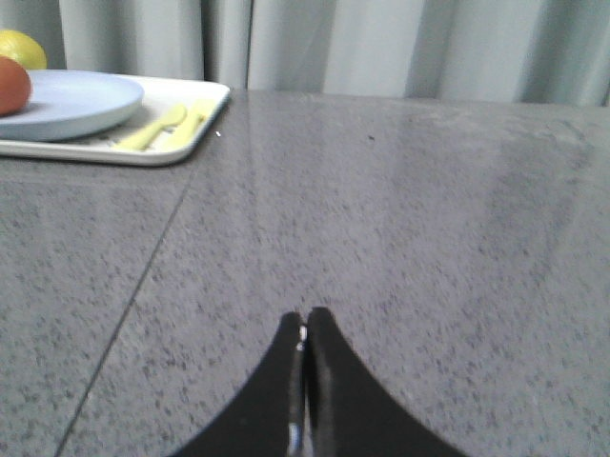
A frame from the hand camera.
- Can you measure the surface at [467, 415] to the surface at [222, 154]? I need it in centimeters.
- 31.7 centimeters
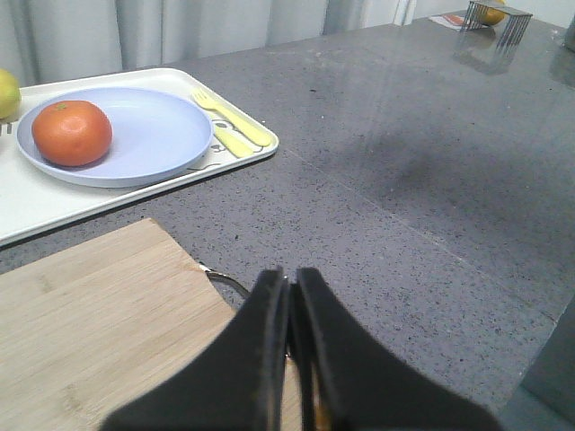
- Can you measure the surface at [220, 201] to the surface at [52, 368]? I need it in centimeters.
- 21.9 centimeters
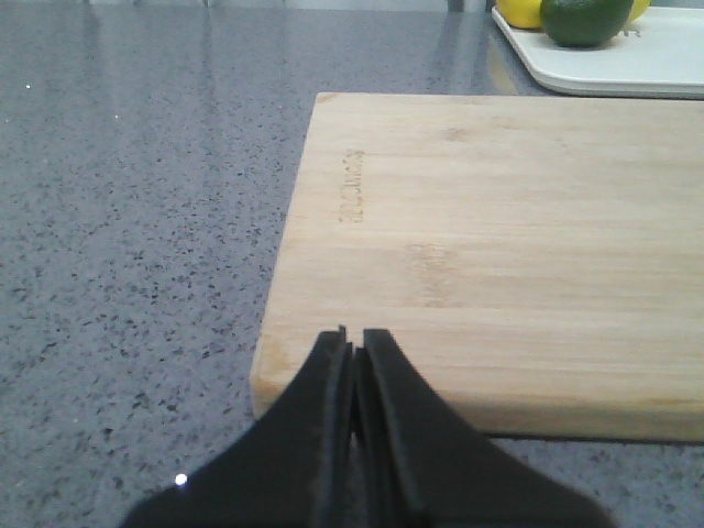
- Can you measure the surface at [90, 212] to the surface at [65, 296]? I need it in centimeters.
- 6.1 centimeters
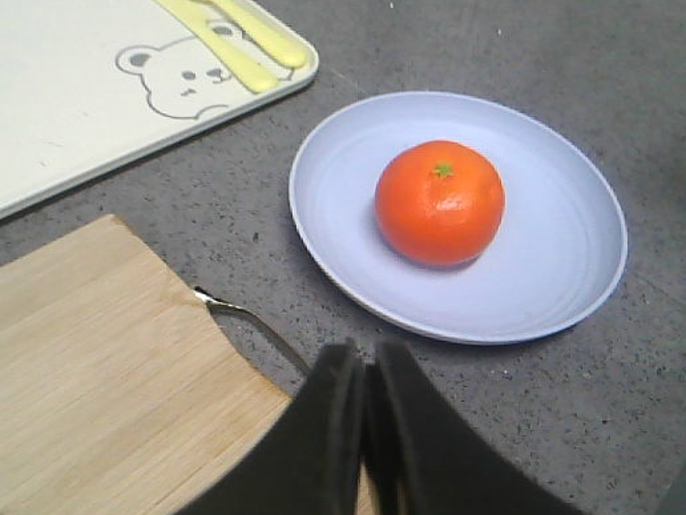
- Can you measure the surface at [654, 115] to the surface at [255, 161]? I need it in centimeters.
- 31.9 centimeters
